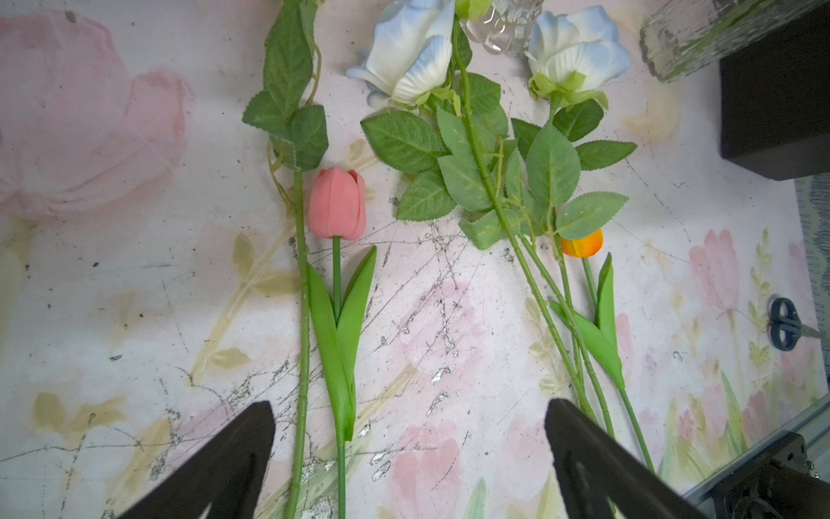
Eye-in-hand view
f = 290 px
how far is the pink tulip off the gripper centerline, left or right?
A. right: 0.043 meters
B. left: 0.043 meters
B. left: 0.043 meters
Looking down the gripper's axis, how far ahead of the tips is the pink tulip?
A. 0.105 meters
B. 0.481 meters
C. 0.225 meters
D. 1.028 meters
A. 0.105 meters
